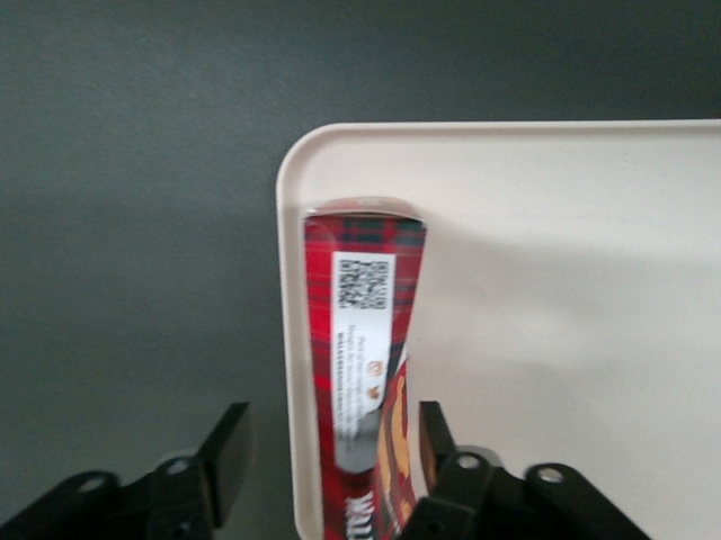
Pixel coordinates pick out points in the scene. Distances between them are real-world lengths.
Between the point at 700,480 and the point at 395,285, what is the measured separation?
26.0cm

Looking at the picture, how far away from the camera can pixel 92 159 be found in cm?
23.5

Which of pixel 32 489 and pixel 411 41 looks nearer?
pixel 411 41

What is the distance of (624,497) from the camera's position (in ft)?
0.877

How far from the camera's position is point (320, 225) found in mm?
137

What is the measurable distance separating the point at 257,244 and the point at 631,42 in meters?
0.219

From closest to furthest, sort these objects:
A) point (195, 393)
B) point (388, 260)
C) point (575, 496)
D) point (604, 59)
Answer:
point (575, 496) < point (388, 260) < point (604, 59) < point (195, 393)

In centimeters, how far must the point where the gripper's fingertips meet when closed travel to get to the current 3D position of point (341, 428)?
1.9

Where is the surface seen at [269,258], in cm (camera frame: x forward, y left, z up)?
(24.5, 5.3, 1.0)

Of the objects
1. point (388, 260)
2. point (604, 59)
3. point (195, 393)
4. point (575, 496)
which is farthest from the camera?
point (195, 393)

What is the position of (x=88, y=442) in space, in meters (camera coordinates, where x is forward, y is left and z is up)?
(0.271, 0.172, -0.104)

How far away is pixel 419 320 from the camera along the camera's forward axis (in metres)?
0.246

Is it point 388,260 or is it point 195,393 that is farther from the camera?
point 195,393

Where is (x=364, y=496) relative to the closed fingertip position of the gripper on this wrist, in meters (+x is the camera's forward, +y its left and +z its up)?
(-0.014, -0.012, -0.024)

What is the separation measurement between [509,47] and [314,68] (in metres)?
0.099

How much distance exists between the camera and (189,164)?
235mm

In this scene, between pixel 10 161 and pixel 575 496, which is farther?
pixel 10 161

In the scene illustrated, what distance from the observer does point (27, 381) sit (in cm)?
26.3

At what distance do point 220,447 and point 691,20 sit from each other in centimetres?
28.3

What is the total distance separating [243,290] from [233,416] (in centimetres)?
11.7

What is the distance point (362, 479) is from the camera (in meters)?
0.148

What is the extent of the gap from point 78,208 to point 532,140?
0.816ft

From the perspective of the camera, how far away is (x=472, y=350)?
0.249 meters

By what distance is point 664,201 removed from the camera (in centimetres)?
23.2

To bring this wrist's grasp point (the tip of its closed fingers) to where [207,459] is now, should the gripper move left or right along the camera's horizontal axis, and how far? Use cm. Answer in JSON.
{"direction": "left", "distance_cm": 3.0}

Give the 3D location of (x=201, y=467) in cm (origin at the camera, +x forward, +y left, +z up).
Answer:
(11.2, 4.2, -5.0)

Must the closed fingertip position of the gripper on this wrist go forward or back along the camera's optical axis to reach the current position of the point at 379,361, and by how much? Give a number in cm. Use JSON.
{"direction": "back", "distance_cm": 2.3}
